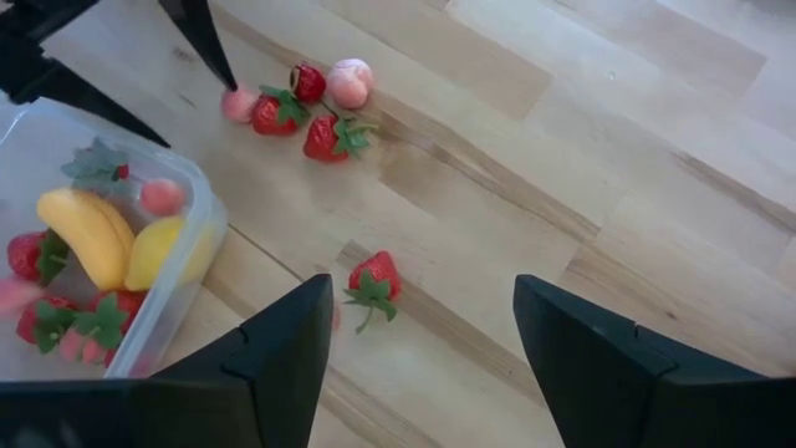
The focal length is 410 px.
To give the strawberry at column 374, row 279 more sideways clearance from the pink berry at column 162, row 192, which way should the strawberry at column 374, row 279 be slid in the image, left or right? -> Right.
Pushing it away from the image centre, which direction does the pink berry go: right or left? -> Left.
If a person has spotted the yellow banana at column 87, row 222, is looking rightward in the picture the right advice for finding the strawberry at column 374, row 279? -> Yes.
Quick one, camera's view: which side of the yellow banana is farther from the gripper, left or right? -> Left.
